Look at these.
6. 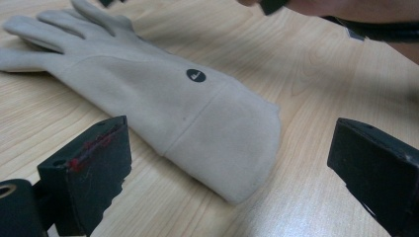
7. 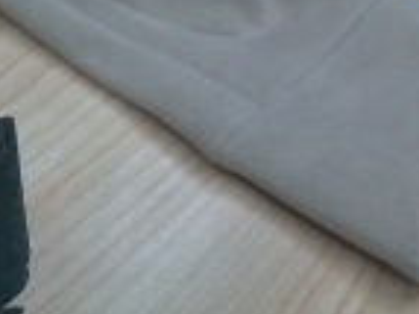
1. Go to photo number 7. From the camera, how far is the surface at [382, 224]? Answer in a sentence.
Looking through the camera, the surface at [382, 224] is about 5.8 in away.
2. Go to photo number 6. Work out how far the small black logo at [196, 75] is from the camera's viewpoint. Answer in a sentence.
The camera's distance to the small black logo at [196, 75] comes out to 6.0 in.
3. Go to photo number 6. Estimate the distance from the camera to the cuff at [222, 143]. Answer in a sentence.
Looking through the camera, the cuff at [222, 143] is about 5.5 in away.
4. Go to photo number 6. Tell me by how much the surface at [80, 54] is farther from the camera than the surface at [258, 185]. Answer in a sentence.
Measured from the camera, the surface at [80, 54] sits behind the surface at [258, 185] by 1.1 in.
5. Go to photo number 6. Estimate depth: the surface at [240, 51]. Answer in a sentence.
The z-distance from the camera to the surface at [240, 51] is 10.0 in.
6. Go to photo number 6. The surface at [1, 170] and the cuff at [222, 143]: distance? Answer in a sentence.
Going straight from the surface at [1, 170] to the cuff at [222, 143] covers 5.2 in.
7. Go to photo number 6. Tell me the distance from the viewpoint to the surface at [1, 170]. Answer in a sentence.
The z-distance from the camera to the surface at [1, 170] is 4.9 in.
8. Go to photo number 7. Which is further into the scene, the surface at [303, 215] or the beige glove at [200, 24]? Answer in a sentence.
Of the surface at [303, 215] and the beige glove at [200, 24], the one farther from the camera is the beige glove at [200, 24].
